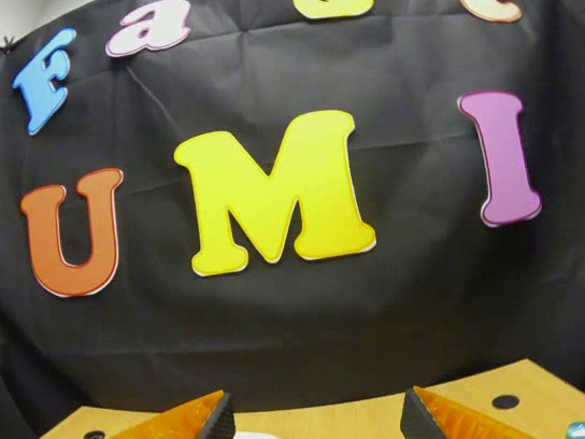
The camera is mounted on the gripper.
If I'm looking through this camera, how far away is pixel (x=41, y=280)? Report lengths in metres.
0.634

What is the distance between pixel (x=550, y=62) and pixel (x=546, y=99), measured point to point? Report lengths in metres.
0.130

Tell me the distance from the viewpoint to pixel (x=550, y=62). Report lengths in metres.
0.569

